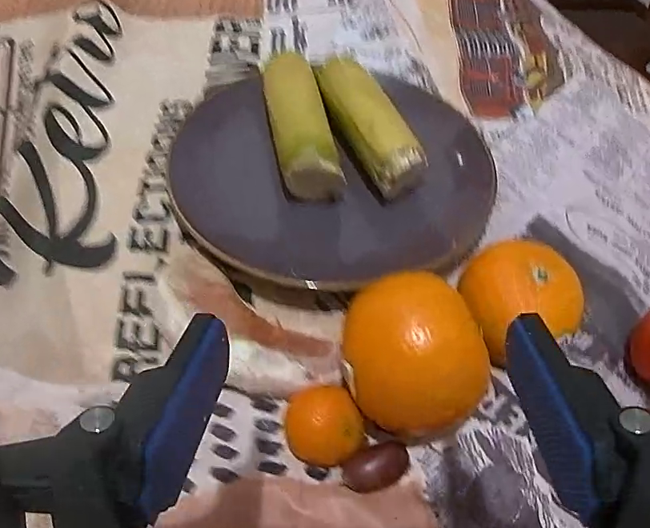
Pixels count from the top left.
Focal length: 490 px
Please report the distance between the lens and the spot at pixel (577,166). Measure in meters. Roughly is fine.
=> The depth is 0.31 meters.
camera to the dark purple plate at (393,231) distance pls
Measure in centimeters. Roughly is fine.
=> About 27 centimeters from the camera.
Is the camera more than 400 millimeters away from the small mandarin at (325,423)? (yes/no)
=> no
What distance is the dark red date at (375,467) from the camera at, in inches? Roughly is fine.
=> Looks like 7 inches.
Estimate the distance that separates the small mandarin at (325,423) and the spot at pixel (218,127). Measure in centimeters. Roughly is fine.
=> Best guess: 19 centimeters.
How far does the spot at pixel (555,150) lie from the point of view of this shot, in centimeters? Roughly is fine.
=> About 31 centimeters from the camera.
